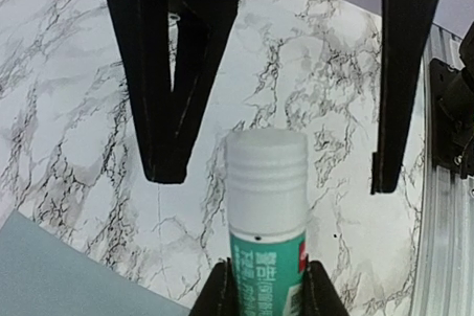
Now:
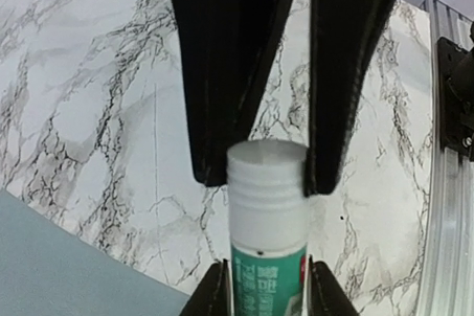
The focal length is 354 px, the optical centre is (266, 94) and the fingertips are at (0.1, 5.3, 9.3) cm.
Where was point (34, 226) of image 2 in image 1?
[43, 244]
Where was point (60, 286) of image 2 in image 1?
[68, 300]
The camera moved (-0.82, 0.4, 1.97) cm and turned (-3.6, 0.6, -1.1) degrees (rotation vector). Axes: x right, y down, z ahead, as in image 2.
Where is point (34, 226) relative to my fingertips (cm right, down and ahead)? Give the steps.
Match in image 1: (43, 244)
Lens distortion: too large to triangulate
Estimated depth ≈ 21.6 cm
Right of the camera ≈ -17.6 cm
Down from the camera ≈ 10.0 cm
From the fingertips = (right, down, depth) - fingertips = (-17.6, 10.0, 21.6) - (0.1, 5.3, 9.3) = (-17.7, 4.7, 12.3) cm
Between the fingers? no
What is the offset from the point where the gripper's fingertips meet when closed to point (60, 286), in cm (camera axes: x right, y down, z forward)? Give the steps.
Match in image 1: (68, 300)
Lens distortion: too large to triangulate
Estimated depth ≈ 19.9 cm
Right of the camera ≈ -14.8 cm
Down from the camera ≈ 13.8 cm
From the fingertips = (right, down, depth) - fingertips = (-14.8, 13.8, 19.9) - (0.1, 5.3, 9.3) = (-14.9, 8.5, 10.6) cm
Between the fingers? no
